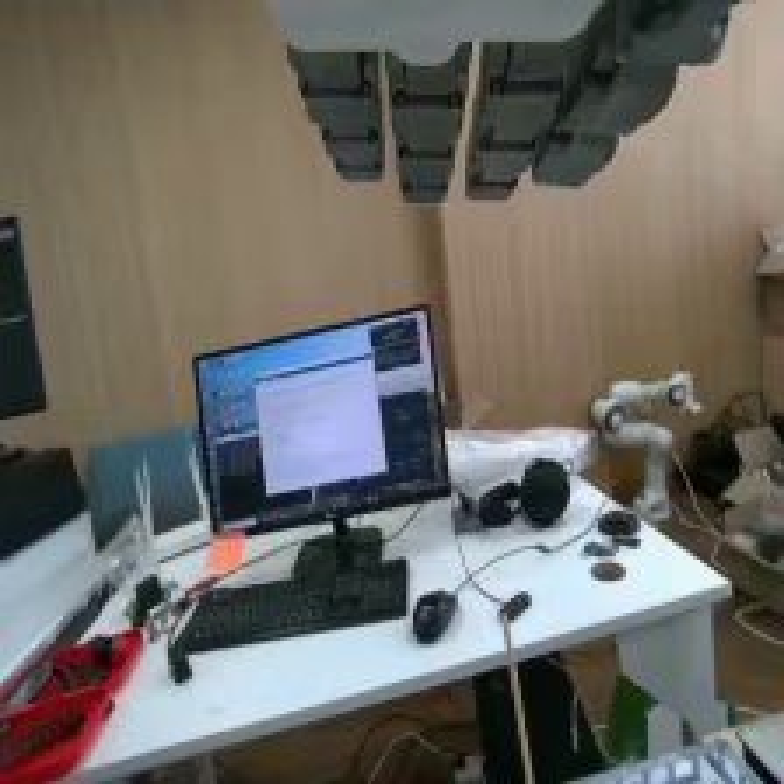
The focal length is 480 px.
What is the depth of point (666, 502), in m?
2.597
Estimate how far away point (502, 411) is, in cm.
274.2
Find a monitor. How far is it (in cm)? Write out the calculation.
Pixel: (337, 421)
Endpoints: (206, 449), (438, 416)
Size in the image = sqrt((438 - 206)^2 + (449 - 416)^2) = 234 px
True size: about 52.6 cm
Depth = focal length * true size / size in the image = 480 * 52.6 / 234 = 107.9 cm
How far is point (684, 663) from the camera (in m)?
0.776
